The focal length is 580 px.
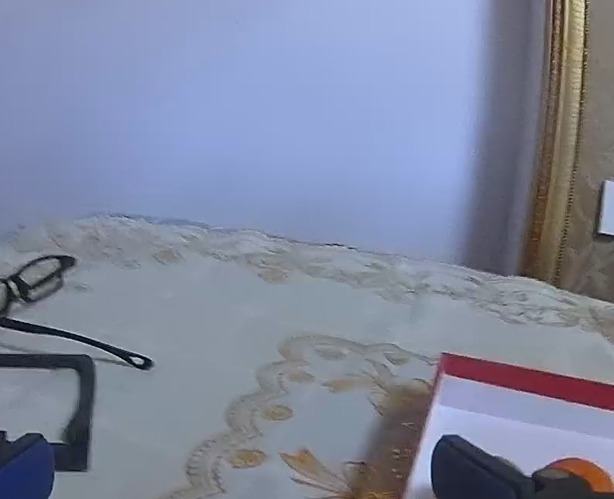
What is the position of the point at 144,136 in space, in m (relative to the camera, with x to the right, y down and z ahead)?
(-0.292, -0.209, 1.010)

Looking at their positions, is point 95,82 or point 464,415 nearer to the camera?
point 464,415

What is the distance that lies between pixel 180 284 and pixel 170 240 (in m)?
0.164

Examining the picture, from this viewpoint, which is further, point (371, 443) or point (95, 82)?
point (95, 82)

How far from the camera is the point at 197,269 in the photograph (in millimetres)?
578

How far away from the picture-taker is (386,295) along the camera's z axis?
56.3 cm

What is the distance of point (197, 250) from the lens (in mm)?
649

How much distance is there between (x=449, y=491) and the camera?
12.2 centimetres

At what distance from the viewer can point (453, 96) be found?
37.90 inches

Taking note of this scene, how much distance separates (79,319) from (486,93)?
0.800m

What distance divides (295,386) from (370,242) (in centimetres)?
68.3

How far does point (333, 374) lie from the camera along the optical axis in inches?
14.86

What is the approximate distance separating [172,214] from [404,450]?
81.9cm

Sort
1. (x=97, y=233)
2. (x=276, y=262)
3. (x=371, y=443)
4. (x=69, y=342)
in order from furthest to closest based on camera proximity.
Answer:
(x=97, y=233), (x=276, y=262), (x=69, y=342), (x=371, y=443)

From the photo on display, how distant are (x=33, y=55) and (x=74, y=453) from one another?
0.979 meters

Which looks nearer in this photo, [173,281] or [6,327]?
[6,327]

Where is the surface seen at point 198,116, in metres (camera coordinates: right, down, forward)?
(-0.189, -0.240, 0.997)

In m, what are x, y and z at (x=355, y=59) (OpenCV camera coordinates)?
(0.088, -0.331, 0.962)

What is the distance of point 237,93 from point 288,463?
0.819m

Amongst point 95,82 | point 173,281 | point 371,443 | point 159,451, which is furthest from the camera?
point 95,82

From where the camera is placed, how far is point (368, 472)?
26.9 centimetres

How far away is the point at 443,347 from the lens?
449 millimetres

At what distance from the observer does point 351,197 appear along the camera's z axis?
1.009m
